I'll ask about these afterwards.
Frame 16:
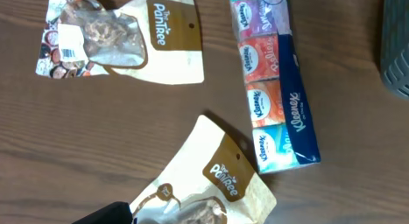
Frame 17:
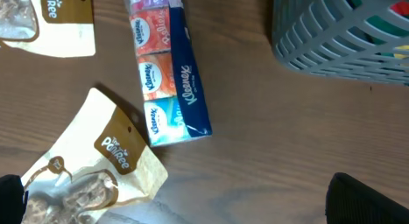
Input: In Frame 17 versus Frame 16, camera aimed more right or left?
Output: right
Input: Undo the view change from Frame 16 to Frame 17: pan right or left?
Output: left
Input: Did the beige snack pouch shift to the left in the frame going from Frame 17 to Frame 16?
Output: no
